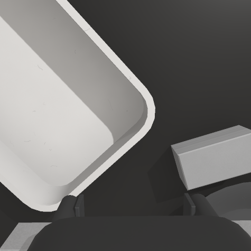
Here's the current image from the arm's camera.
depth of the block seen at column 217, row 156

18.5 cm.

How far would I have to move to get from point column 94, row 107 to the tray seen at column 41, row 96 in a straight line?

4.5 cm.

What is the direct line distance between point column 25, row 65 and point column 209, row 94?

15.6 cm.

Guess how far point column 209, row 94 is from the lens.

20.3 cm.

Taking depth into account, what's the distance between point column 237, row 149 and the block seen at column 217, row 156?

1.6 cm.

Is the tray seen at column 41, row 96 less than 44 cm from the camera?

Yes.

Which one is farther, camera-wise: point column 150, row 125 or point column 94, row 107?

Point column 94, row 107.

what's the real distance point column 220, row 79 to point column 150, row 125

8.0 cm.

